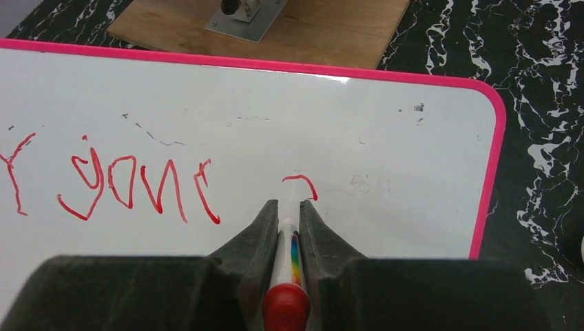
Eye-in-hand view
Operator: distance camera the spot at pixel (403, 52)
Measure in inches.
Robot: ~15.9 inches
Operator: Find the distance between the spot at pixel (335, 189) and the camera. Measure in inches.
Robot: ~7.4 inches
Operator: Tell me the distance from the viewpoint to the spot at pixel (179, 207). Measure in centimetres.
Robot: ~19.4 centimetres
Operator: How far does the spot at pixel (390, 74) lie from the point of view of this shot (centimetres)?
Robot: ~17.8 centimetres
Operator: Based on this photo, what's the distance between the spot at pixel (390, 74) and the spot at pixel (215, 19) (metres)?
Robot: ~0.379 metres
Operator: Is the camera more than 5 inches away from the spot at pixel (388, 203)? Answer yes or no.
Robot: Yes
